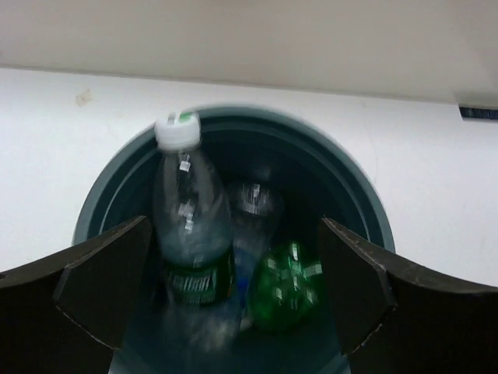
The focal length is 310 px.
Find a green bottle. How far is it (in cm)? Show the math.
Position in the image: (282, 294)
Edge pixels: (279, 331), (289, 243)
Size in pixels = √((289 − 279)² + (331 − 243)²) = 89 px
True size ≈ 8.4 cm
Depth = focal length × true size / size in pixels = 310 × 8.4 / 89 = 29.3 cm
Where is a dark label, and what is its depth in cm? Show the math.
Position in the image: (203, 286)
Edge pixels: (170, 289), (233, 271)
Size in pixels = √((233 − 170)² + (289 − 271)²) = 66 px
True size ≈ 5.7 cm
Depth = focal length × true size / size in pixels = 310 × 5.7 / 66 = 26.8 cm
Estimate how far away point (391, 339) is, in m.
0.074
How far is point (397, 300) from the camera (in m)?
0.071
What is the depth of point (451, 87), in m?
0.543
